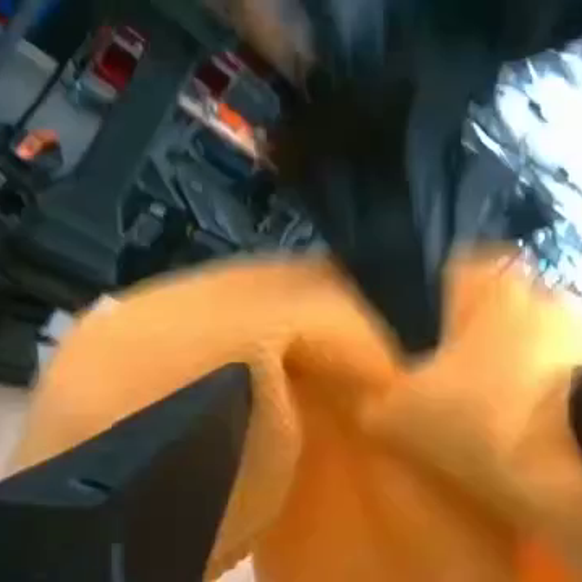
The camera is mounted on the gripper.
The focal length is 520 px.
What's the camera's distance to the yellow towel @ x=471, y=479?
105 mm

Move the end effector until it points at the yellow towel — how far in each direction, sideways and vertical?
12 mm right and 16 mm down

